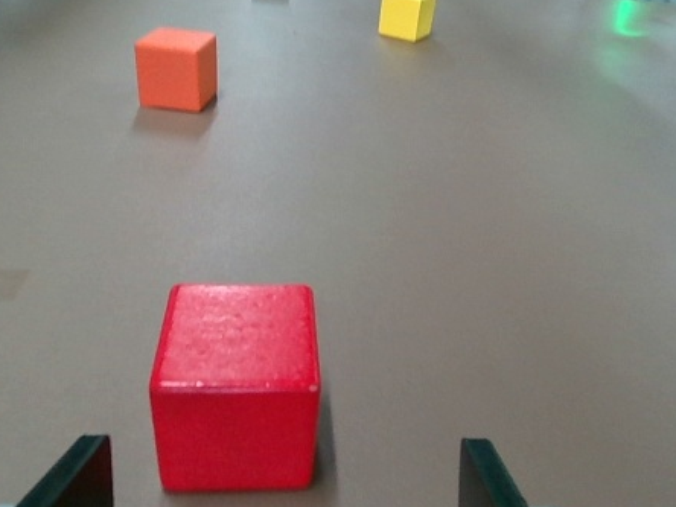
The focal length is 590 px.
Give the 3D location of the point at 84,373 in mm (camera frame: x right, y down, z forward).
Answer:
(-99, 47, 228)

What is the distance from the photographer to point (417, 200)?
37.0 centimetres

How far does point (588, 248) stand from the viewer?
34.1 cm

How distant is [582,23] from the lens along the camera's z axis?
85.3 cm

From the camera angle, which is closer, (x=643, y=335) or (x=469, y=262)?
(x=643, y=335)

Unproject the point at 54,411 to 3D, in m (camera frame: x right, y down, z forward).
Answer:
(-0.103, 0.057, 0.212)

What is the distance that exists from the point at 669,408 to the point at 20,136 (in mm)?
405

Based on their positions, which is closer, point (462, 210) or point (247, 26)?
point (462, 210)

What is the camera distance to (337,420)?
22.3 cm

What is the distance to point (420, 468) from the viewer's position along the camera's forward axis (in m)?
0.210

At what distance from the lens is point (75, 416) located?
21.2cm

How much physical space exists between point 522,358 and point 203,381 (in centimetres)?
15.0

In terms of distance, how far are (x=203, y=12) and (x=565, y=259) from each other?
22.17 inches

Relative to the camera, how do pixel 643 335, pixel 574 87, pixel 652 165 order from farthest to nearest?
1. pixel 574 87
2. pixel 652 165
3. pixel 643 335

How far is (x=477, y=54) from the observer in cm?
66.2

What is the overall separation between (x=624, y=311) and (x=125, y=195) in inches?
10.91

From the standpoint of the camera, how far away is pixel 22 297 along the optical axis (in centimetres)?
26.0

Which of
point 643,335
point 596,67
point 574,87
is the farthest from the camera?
point 596,67

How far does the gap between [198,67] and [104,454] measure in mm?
342

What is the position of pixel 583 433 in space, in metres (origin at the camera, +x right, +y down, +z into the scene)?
(0.094, 0.069, 0.230)

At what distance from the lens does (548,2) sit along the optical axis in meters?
0.967

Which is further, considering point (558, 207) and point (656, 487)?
point (558, 207)

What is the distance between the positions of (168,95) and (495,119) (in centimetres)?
26.9
